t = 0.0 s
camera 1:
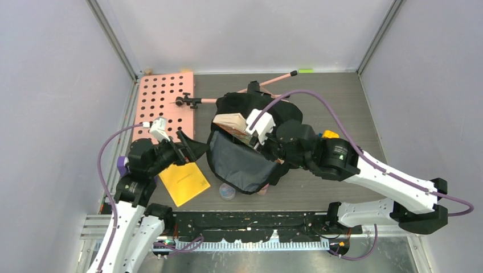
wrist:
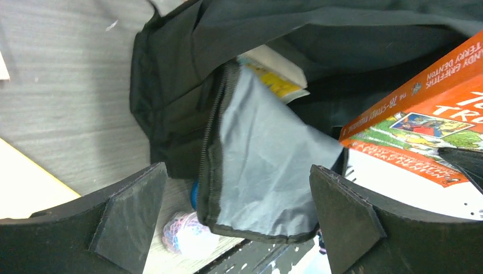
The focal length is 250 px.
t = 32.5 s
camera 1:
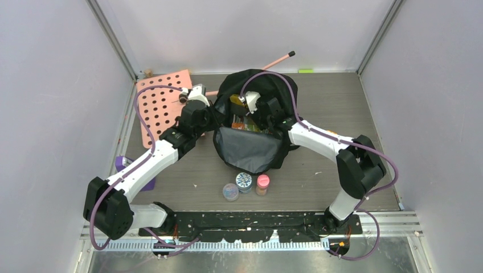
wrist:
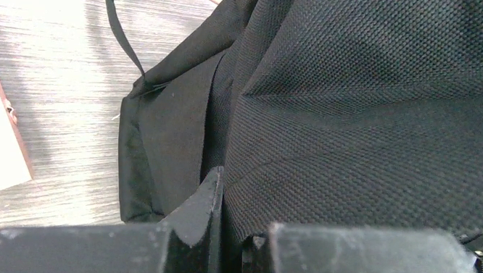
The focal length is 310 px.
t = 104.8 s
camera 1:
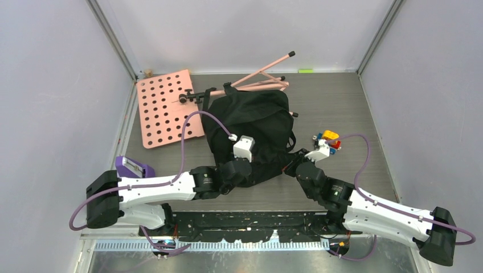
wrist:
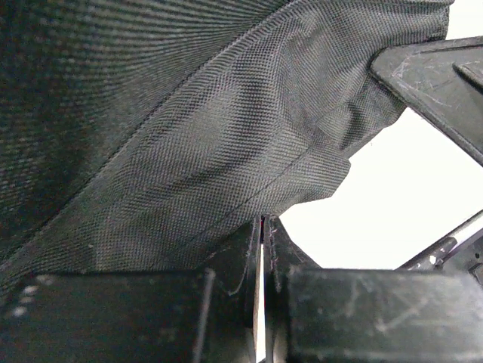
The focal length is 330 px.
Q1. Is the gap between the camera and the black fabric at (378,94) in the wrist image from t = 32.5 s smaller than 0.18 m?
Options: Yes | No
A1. Yes

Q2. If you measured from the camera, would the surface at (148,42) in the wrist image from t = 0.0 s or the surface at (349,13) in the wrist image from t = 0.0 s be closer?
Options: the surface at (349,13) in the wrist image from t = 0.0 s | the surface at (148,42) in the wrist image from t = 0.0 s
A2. the surface at (349,13) in the wrist image from t = 0.0 s

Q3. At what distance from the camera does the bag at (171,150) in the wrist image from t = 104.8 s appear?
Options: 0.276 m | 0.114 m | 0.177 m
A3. 0.114 m

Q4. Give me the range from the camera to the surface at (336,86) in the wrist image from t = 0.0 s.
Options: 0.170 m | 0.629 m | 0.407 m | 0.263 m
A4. 0.407 m

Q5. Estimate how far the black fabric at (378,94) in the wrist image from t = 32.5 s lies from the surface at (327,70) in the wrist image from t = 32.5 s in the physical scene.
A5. 0.015 m

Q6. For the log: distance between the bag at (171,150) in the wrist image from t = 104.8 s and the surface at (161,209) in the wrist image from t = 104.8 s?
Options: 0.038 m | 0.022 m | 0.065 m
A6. 0.022 m

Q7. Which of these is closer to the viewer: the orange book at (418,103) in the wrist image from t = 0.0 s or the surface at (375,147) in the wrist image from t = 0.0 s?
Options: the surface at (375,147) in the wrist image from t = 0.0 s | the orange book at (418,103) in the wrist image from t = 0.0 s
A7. the orange book at (418,103) in the wrist image from t = 0.0 s

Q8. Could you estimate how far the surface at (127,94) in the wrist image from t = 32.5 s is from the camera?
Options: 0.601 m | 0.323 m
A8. 0.323 m

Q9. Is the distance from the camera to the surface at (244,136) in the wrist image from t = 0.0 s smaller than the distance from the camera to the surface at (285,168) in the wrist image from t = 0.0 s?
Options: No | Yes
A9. Yes

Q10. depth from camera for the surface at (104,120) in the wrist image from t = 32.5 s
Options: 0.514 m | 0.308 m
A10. 0.308 m

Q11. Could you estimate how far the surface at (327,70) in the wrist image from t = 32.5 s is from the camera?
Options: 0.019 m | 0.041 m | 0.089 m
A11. 0.089 m

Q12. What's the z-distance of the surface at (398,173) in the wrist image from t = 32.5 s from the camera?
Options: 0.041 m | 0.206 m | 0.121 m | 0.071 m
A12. 0.071 m

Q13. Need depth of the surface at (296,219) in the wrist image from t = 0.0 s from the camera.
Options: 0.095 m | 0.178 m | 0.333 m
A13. 0.333 m

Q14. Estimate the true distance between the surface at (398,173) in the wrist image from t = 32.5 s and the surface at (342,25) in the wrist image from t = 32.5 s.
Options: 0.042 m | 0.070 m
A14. 0.042 m

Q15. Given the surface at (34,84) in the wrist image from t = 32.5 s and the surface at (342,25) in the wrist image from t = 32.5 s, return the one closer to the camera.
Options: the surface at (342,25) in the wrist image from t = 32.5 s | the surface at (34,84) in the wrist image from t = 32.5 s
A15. the surface at (342,25) in the wrist image from t = 32.5 s

